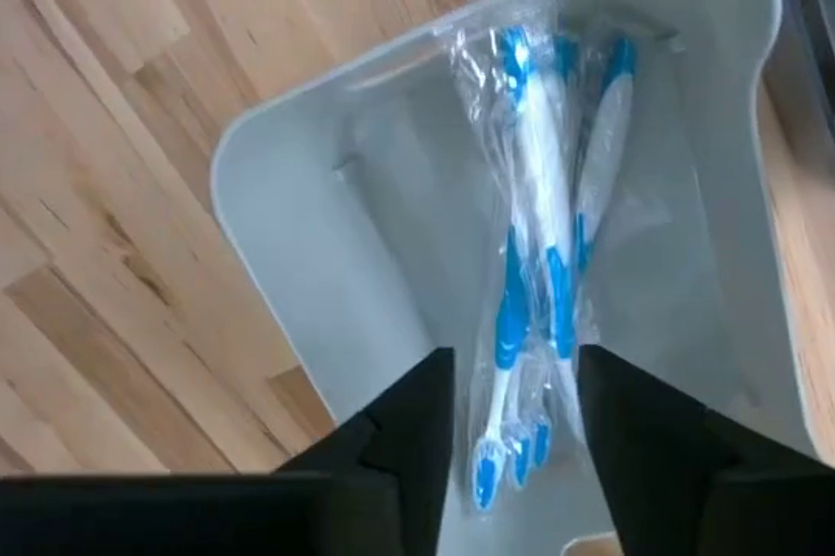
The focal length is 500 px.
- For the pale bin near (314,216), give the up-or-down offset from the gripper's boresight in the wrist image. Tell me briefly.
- About 16 millimetres up.
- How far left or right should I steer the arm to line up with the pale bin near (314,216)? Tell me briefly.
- Best guess: 65 millimetres left.
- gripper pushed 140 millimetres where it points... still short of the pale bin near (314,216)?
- No.
